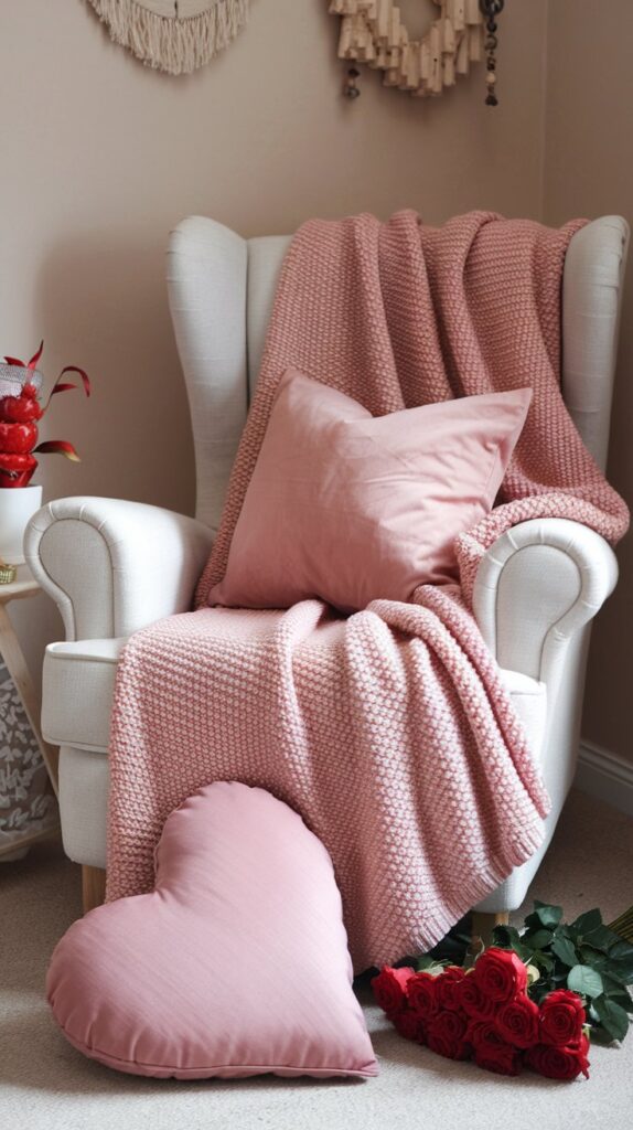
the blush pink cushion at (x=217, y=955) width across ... 1.3 feet
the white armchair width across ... 2.8 feet
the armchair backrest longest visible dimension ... 2.4 feet
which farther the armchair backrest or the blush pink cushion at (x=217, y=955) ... the armchair backrest
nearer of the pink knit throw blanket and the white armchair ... the pink knit throw blanket
